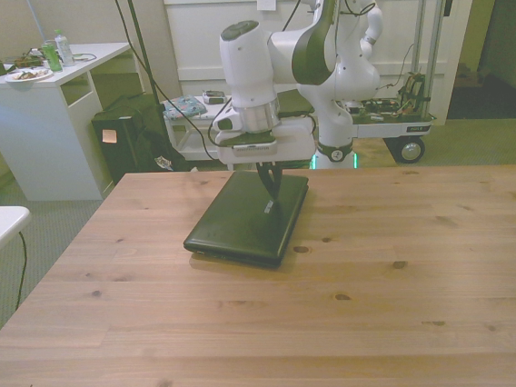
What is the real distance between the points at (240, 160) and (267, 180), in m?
0.07
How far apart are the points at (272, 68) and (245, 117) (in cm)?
10.6
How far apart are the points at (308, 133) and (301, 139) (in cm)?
1.9
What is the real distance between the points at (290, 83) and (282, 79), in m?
0.02
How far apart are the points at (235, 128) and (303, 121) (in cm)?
13.0
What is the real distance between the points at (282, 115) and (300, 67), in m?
0.09
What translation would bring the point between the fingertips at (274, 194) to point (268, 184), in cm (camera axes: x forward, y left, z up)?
-2.6, 1.3, 2.1
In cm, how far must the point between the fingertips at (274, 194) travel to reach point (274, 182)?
4.3
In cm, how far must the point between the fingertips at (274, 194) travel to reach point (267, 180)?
4.7
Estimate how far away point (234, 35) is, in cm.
58.3
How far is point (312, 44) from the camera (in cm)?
61.1
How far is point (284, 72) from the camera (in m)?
0.65
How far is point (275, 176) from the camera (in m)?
0.75
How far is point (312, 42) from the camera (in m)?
0.61
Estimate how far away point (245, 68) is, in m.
0.60
